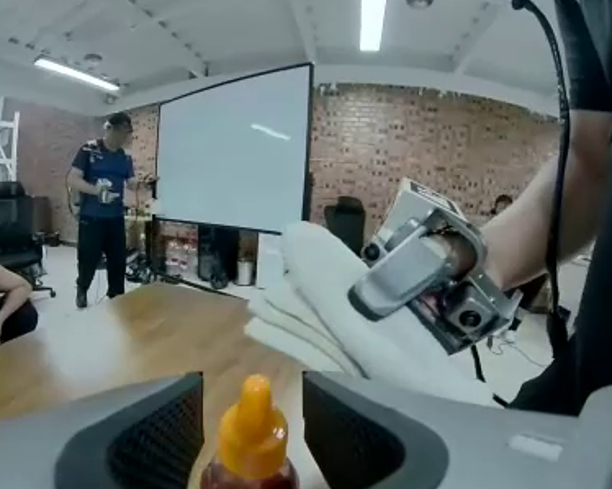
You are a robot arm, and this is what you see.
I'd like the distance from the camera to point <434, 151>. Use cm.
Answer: 263.9cm.
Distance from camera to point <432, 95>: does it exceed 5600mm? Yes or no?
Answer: No.
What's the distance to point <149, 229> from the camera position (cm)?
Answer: 295.7cm.
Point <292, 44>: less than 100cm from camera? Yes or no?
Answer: No.
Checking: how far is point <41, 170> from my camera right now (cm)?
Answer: 328.0cm.
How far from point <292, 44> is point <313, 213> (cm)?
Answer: 204.4cm.
